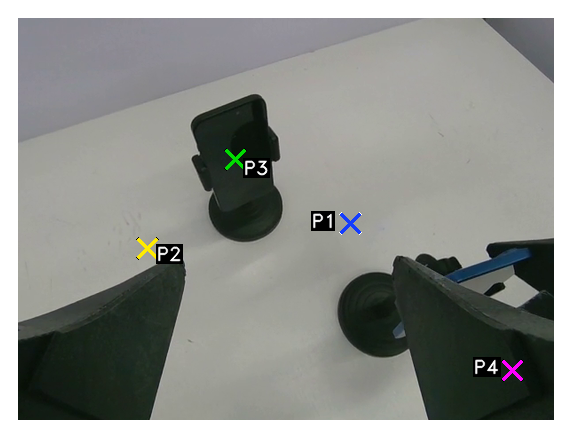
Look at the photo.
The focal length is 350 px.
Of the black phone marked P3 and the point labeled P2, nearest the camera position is the black phone marked P3.
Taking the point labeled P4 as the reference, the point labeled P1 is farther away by 46.4 cm.
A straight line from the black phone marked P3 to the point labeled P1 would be 24.3 cm long.
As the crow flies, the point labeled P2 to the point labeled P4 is 50.3 cm.
